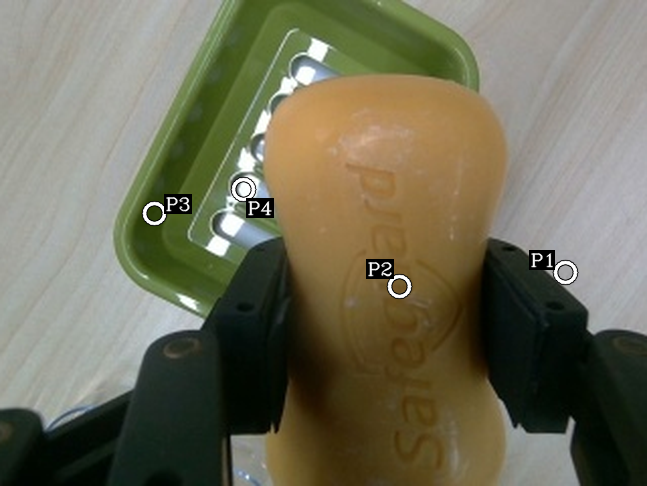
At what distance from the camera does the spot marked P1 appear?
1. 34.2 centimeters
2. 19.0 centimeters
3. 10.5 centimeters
2
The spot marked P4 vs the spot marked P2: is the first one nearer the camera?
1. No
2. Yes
1
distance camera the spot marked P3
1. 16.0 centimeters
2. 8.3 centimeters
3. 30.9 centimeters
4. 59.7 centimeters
1
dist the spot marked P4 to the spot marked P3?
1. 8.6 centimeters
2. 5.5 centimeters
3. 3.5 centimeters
3
